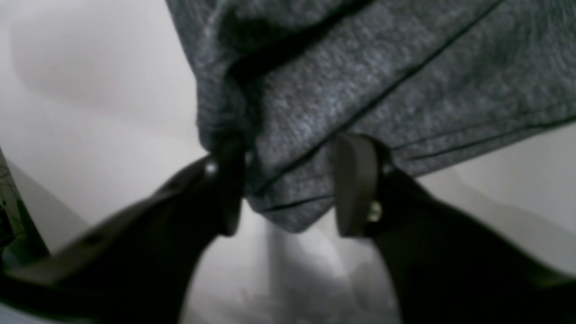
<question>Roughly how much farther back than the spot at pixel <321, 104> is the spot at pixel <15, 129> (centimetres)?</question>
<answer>11.2 cm</answer>
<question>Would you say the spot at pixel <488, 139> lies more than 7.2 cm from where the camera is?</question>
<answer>yes</answer>
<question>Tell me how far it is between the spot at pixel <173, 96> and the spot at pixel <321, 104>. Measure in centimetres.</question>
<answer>9.8 cm</answer>
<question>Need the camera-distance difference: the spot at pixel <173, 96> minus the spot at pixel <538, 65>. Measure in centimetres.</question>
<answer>6.5 cm</answer>
